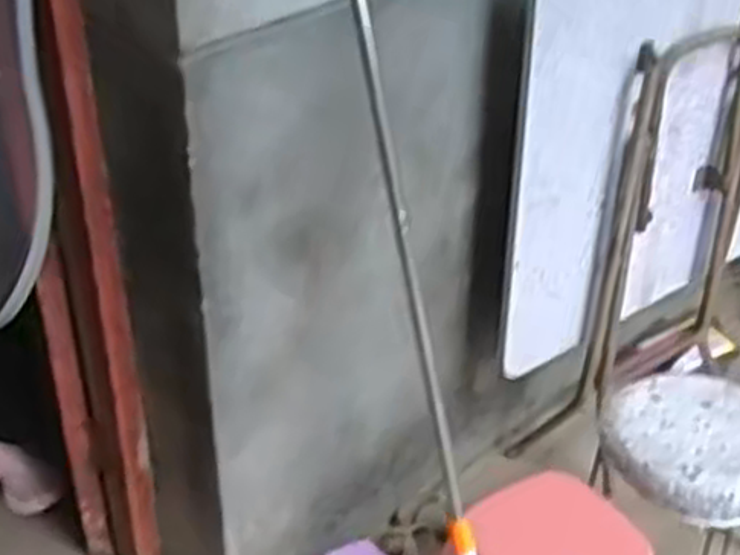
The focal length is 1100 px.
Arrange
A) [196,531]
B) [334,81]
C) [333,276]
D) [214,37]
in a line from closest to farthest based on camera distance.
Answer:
1. [214,37]
2. [334,81]
3. [333,276]
4. [196,531]

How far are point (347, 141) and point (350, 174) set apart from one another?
0.051 m

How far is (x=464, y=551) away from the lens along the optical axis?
53.32 inches

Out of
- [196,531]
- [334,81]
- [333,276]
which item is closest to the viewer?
[334,81]

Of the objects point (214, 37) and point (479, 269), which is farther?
point (479, 269)

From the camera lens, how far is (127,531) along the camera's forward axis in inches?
69.13

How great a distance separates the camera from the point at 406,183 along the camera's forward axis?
158.8 cm

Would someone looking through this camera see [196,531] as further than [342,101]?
Yes

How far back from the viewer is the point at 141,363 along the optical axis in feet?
5.061

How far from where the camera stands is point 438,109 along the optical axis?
5.178ft

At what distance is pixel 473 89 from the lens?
1.619 meters

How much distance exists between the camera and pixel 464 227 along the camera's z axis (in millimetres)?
1738

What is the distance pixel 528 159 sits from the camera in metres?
1.660

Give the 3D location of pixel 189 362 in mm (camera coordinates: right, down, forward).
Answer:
(-246, 116, 1500)

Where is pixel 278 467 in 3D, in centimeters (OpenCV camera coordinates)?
(-13.5, 28.0, 161.4)

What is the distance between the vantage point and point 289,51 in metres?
1.288

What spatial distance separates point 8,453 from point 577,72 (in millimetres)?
1141

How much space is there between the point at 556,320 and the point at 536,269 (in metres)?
0.131

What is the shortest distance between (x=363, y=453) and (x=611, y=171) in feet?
1.966

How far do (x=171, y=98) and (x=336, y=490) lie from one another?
2.461 ft

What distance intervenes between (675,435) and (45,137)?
101.3 centimetres

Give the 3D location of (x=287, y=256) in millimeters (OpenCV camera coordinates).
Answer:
(-109, -27, 1456)

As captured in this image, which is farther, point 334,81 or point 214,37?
point 334,81
